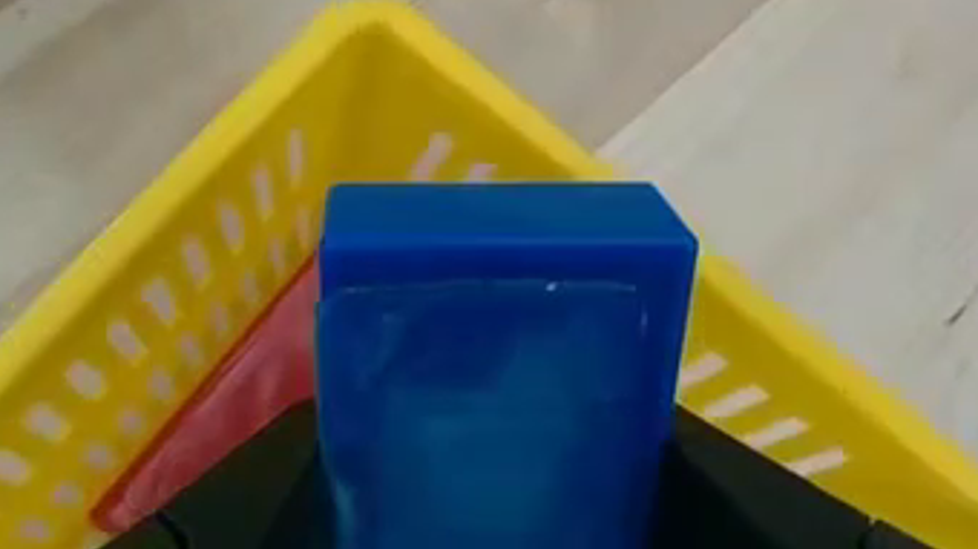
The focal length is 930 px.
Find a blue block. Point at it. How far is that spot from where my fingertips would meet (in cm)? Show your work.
Where the fingertips would meet: pixel (477, 439), depth ≈ 11.0 cm
Blue block: pixel (507, 285), depth ≈ 8.5 cm
Ahead = object depth - fingertip depth = 8.5 - 11.0 = -2.5 cm
Right of the fingertips ≈ 0.0 cm
Down from the fingertips ≈ -1.8 cm
Total distance = √(ahead² + right² + down²) = √((-2.5)² + 0.0² + (-1.8)²) = 3.1 cm
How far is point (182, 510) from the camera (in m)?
0.076
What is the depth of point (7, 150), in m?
0.169
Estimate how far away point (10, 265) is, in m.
0.164
